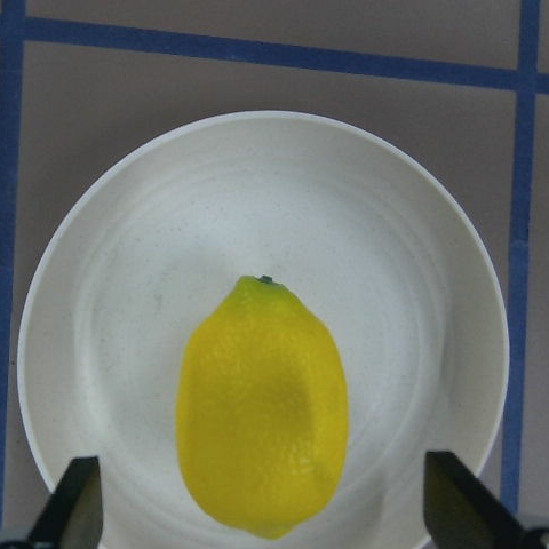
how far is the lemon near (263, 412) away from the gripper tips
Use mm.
17mm
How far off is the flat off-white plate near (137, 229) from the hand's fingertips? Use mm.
106mm
